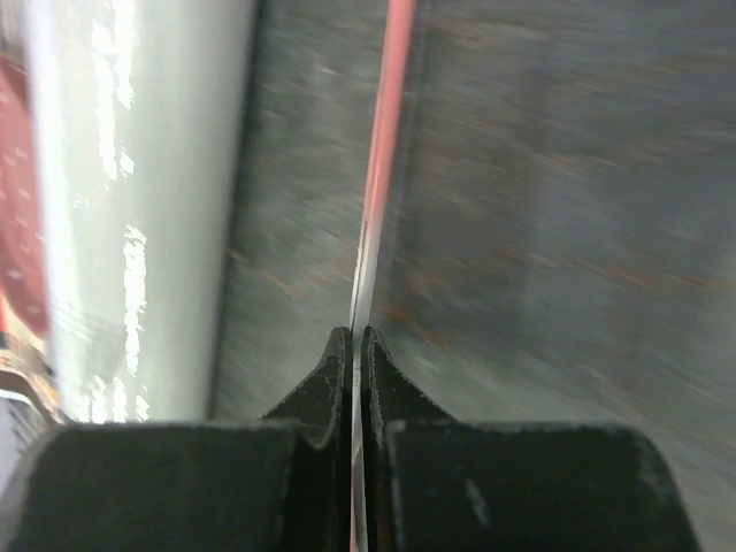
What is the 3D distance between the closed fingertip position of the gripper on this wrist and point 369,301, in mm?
14

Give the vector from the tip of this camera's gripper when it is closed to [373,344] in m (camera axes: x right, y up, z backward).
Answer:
(0.004, 0.002, 0.023)

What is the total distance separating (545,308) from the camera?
0.388 feet

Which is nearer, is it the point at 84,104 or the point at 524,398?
the point at 524,398

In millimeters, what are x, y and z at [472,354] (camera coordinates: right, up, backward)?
(32, -23, -135)

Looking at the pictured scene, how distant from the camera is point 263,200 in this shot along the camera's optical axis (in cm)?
17.7

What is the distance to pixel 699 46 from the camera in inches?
3.47

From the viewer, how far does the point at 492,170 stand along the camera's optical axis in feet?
0.390

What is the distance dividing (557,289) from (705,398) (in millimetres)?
40

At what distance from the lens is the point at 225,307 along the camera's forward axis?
209 millimetres

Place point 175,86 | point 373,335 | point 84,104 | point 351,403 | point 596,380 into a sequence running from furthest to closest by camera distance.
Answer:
1. point 84,104
2. point 175,86
3. point 373,335
4. point 596,380
5. point 351,403

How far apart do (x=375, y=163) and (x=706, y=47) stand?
8.4cm

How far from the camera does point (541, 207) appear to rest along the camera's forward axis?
0.114 metres

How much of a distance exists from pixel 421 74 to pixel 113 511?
124 millimetres

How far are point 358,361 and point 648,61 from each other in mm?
93

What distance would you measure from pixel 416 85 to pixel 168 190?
0.110 m

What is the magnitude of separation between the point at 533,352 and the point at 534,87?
6.8 cm

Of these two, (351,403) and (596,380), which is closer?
(351,403)

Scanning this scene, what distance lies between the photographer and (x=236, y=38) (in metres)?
0.160

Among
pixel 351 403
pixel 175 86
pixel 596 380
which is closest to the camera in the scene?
pixel 351 403

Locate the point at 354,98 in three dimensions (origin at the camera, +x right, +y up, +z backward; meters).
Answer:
(-0.003, 0.056, -0.140)

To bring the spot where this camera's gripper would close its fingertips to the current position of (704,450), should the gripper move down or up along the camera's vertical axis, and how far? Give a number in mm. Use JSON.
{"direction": "down", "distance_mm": 19}

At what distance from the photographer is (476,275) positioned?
0.421ft

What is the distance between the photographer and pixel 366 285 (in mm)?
155

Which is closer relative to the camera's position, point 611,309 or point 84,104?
point 611,309

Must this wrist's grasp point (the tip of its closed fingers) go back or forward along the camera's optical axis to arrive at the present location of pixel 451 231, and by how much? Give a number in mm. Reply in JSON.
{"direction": "back", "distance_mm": 19}

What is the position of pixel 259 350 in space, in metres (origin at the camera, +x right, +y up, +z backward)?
(-0.047, -0.033, -0.200)
